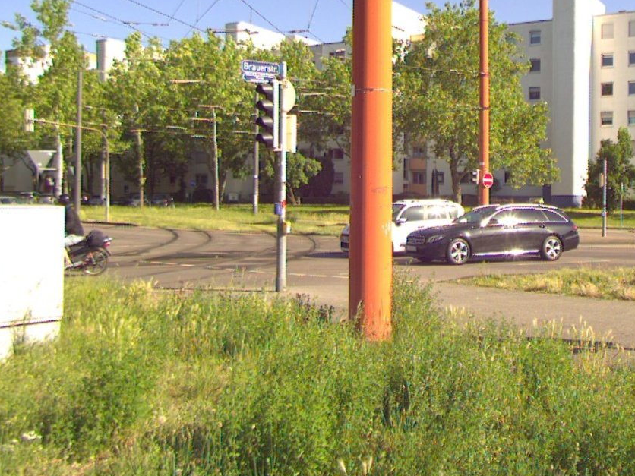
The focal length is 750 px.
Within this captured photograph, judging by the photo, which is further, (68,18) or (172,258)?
(68,18)

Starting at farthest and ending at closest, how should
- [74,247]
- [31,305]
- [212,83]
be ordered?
[212,83]
[74,247]
[31,305]

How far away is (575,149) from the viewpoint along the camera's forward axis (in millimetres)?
67670

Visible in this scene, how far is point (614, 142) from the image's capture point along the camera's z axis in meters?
57.6

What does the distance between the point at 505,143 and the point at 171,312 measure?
46.5m

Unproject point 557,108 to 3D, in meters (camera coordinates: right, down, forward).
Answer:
(22.72, -11.81, 68.09)

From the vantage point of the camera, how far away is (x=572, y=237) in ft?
65.3

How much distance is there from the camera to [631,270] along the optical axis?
41.9 ft

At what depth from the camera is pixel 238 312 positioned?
25.8 ft

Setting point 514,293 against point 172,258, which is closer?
point 514,293

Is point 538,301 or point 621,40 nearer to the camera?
point 538,301

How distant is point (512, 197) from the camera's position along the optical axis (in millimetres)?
71424

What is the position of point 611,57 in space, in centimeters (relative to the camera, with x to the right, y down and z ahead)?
(2852, -1683, 6891)

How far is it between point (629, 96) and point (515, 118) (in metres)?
20.8

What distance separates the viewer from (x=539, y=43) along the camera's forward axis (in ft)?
239

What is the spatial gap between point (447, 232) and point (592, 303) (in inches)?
327

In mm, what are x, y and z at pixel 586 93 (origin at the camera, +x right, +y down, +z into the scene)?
(26465, -13558, 70205)

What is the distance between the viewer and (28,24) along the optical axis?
152 feet

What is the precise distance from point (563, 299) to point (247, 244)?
15877 millimetres

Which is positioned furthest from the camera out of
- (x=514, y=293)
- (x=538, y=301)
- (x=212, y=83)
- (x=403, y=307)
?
(x=212, y=83)

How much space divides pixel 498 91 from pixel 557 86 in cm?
1839

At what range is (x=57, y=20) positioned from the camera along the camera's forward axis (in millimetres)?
47828

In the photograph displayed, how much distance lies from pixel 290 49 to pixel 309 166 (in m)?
17.4
